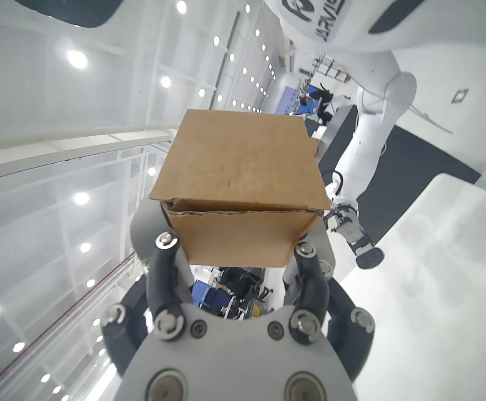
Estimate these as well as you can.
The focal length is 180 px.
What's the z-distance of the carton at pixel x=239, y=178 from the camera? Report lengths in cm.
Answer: 8.6 cm
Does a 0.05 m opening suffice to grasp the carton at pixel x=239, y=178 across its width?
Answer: no
